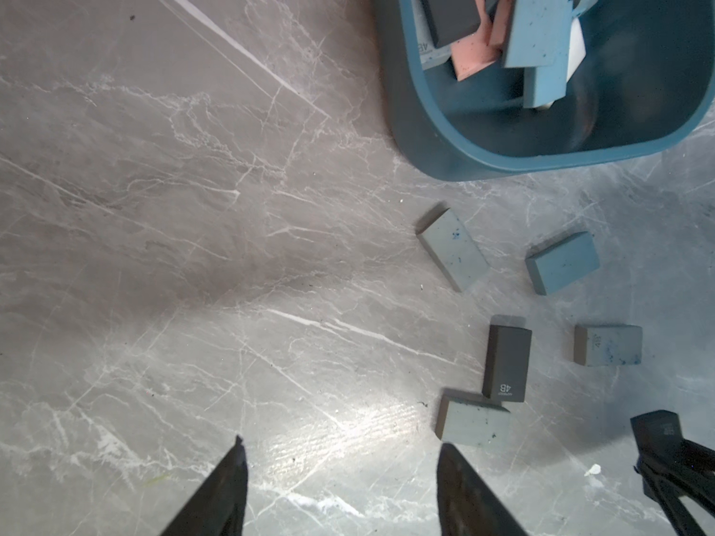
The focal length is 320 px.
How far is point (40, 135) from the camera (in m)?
0.170
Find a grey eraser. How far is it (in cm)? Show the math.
Pixel: (604, 344)
Edge pixels: (574, 346), (641, 345)
Apparent size = √((641 − 574)² + (346 − 345)²) = 67 px
Actual size ≈ 4.7 cm
Distance from the camera = focal length × actual size / apparent size = 320 × 4.7 / 67 = 22.4 cm
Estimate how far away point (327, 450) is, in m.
0.199
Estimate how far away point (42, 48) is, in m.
0.169
